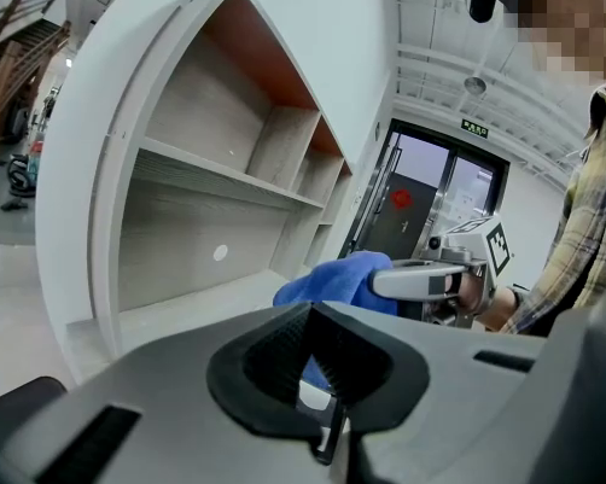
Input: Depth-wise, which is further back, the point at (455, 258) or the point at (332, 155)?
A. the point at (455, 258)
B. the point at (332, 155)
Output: B.
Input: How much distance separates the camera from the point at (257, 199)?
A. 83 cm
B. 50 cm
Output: B.
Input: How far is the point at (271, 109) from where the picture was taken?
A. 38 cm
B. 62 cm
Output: A.
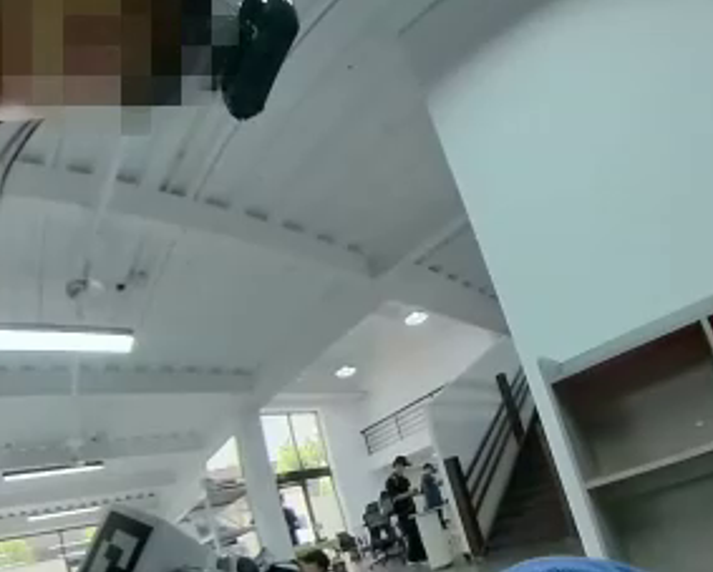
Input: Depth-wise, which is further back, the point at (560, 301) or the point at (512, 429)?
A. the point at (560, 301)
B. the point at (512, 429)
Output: B.
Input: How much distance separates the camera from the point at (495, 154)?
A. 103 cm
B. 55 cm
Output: A.
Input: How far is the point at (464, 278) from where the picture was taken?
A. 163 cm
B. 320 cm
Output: B.
